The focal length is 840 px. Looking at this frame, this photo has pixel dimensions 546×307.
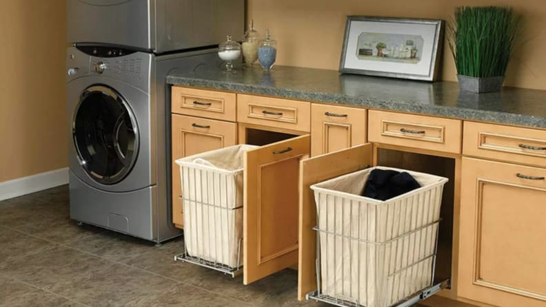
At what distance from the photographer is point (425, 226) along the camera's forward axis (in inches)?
123

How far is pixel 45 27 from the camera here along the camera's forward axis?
4.91 metres

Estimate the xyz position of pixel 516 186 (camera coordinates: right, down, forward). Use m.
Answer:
(0.86, 0.12, 2.99)

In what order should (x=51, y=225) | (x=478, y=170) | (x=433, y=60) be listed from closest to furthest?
(x=478, y=170), (x=433, y=60), (x=51, y=225)

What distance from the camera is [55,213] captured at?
4582mm

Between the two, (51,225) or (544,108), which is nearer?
(544,108)

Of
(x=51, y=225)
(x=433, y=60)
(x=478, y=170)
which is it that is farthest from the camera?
(x=51, y=225)

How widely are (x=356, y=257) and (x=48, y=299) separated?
1304 mm

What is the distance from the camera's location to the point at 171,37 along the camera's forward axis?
3.90m

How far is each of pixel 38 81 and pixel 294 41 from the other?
1636 millimetres

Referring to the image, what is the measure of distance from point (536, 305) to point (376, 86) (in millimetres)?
1141

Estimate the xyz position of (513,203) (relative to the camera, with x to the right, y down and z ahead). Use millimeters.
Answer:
(859, 179, 3016)

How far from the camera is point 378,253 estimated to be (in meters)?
2.95

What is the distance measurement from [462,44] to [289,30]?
110 centimetres

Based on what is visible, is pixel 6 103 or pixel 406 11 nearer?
pixel 406 11

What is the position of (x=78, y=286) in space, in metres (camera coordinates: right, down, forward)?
(-0.82, 0.56, 3.57)

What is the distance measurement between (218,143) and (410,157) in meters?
0.88

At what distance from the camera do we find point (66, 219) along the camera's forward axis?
14.7 ft

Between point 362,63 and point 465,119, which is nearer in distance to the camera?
point 465,119

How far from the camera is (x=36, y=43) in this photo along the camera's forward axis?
488 centimetres

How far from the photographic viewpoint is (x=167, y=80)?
3932 millimetres

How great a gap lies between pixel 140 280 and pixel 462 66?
163cm

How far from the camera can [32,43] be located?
486 cm
